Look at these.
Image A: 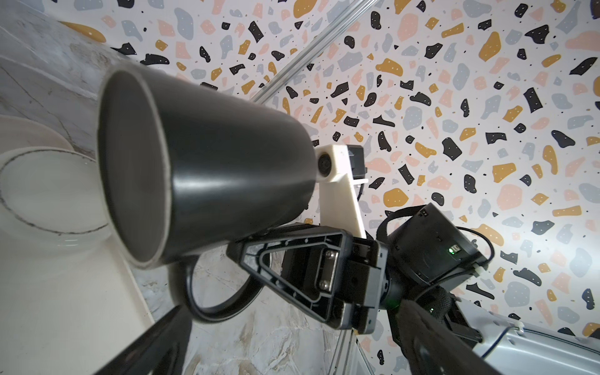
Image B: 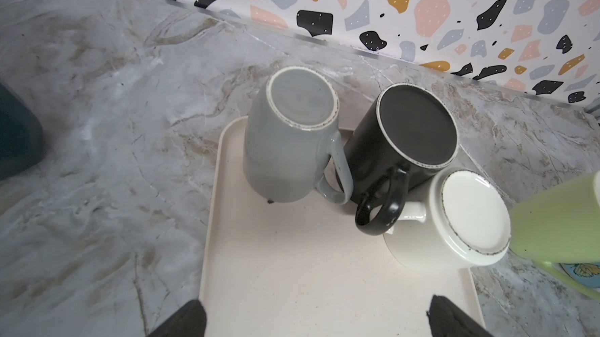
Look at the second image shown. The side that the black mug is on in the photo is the right.
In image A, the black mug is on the left.
